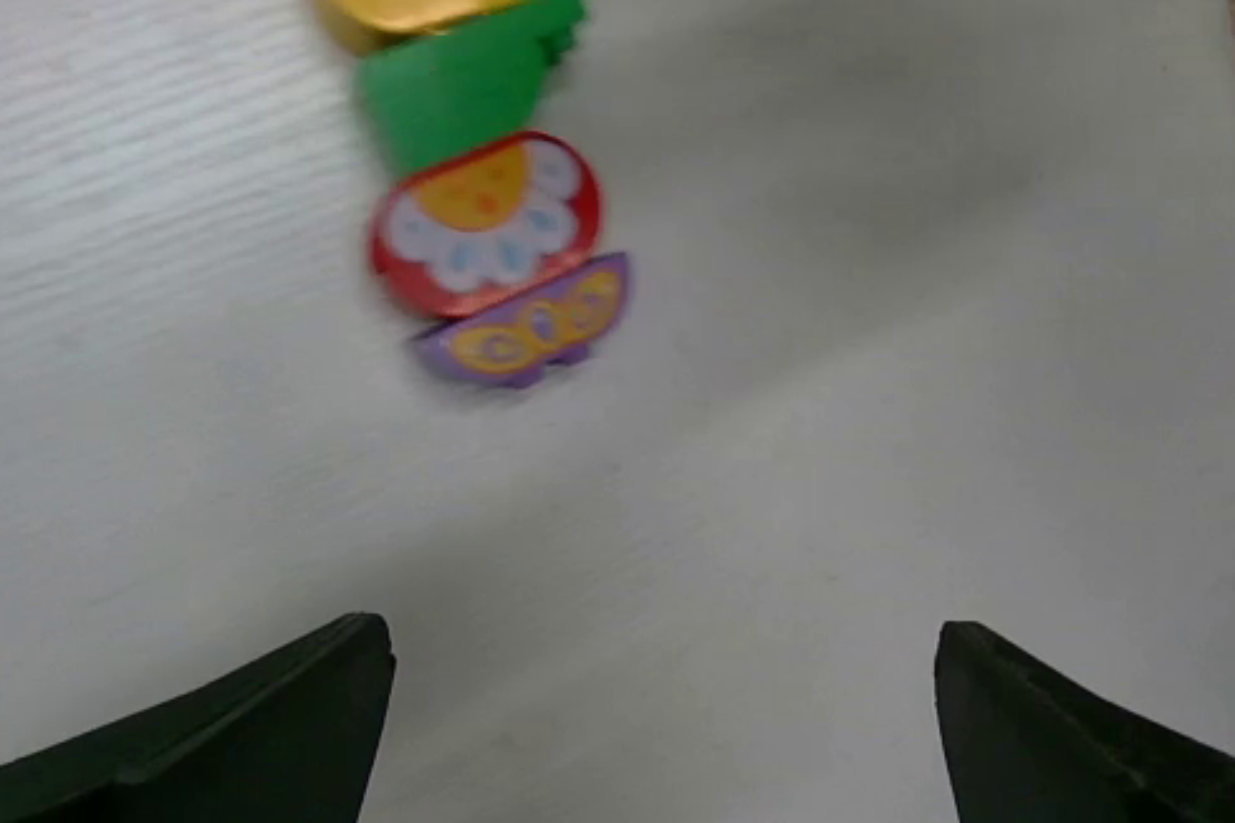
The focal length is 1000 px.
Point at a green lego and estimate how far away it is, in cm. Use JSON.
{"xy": [445, 92], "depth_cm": 25.3}
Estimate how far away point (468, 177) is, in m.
0.259
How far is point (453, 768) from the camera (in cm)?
31.8
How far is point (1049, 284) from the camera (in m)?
0.370
